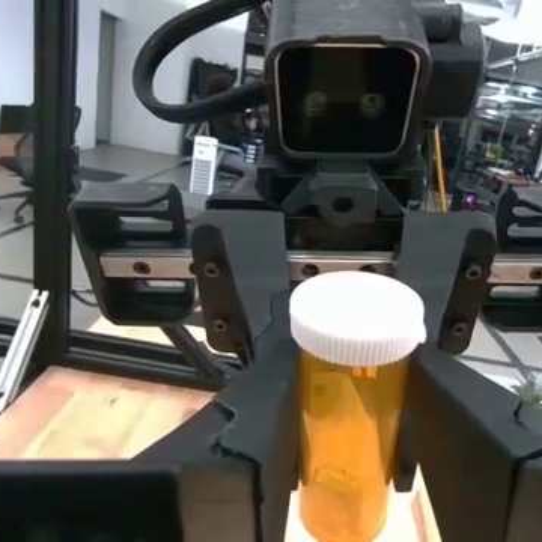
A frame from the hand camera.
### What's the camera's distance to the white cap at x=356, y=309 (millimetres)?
around 96 millimetres

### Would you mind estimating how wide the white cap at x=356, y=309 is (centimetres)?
around 2.6 centimetres

